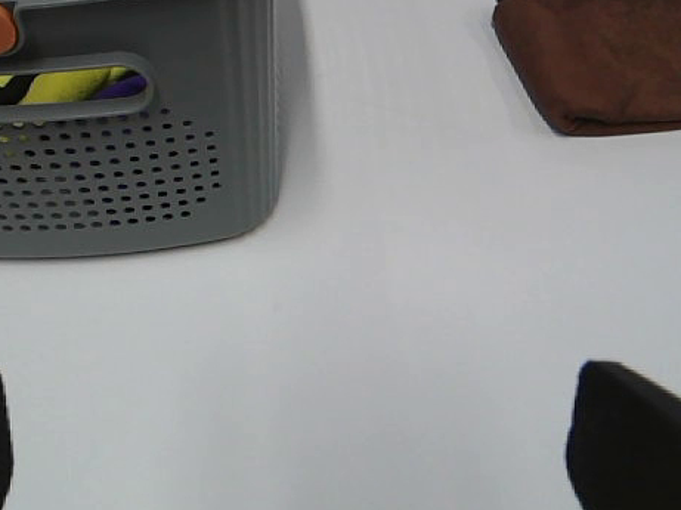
(1) What depth would a depth sensor at the camera report for the point at (x=449, y=346)? Write numbers in words.
Solution: forty centimetres
(2) Is the point at (x=529, y=317) out past 83 centimetres from the camera? Yes or no?
Solution: no
(3) Find the distance between the point at (x=19, y=213) and the camera. Write numbers in words.
Solution: thirty-nine centimetres
(4) Where along the depth axis is the point at (x=612, y=419), counting from the camera? Write numbers in words.
Solution: eleven centimetres
(5) Which is nearer to us in this shot, the point at (x=275, y=413) or the point at (x=618, y=153)?
Solution: the point at (x=275, y=413)
(6) In this photo, does the point at (x=597, y=15) lie less than 40 centimetres from the point the shot was taken from? Yes or no?
Solution: no
(7) The point at (x=597, y=15) is how far from the point at (x=529, y=317)? Write numbers in words.
Solution: twenty-six centimetres
